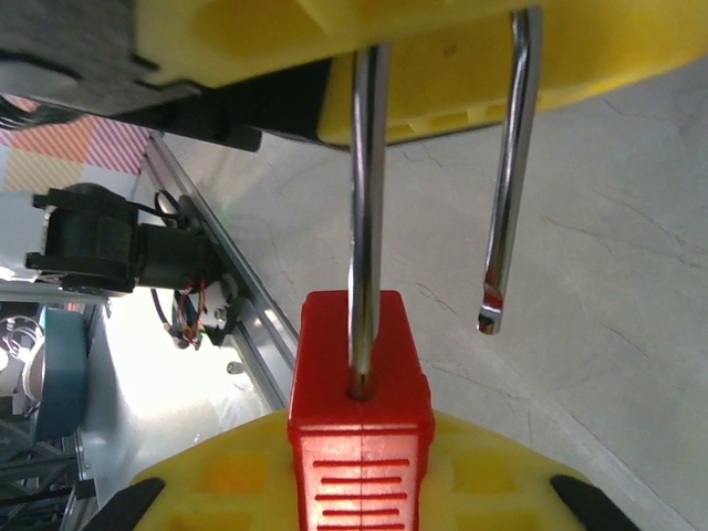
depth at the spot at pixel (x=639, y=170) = 17cm
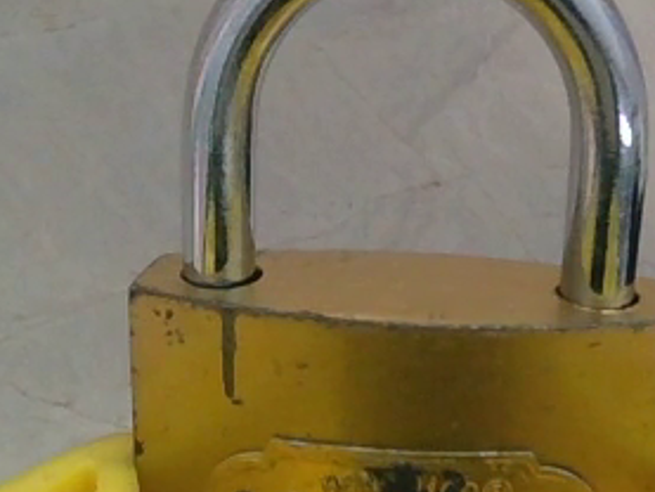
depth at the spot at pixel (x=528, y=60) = 32cm
